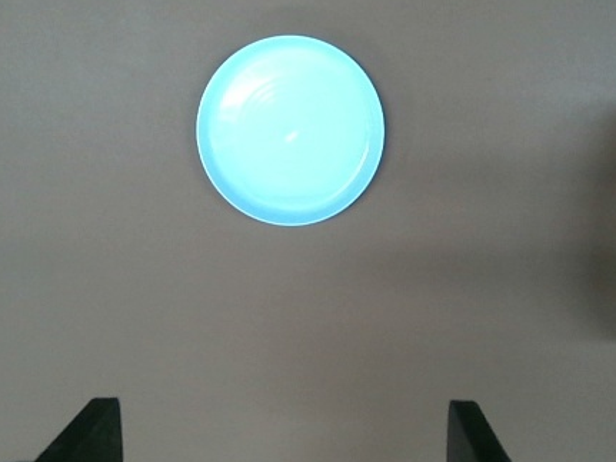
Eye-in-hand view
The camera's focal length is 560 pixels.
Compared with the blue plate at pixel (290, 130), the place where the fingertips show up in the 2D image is lower.
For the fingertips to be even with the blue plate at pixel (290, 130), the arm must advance 40.7 centimeters.
